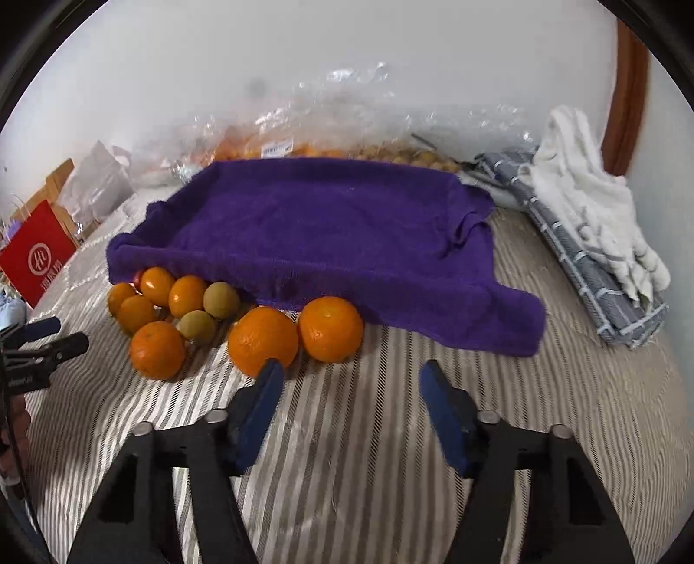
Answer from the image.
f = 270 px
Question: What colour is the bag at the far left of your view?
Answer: The bag at the far left is red.

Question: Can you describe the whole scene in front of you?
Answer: I see a group of round fruits, some orange and some brownish, resting on a cloth-covered surface beside a large spread-out towel. Behind the towel are clear plastic bags with more items in them, with folded cloth and white gloves or fabric to the right. A red bag and part of another black gripper are at the left, and my own gripper's two fingers reach in from the bottom.

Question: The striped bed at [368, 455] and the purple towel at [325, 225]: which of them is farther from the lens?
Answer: The purple towel.

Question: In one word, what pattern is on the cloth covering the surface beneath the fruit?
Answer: Striped

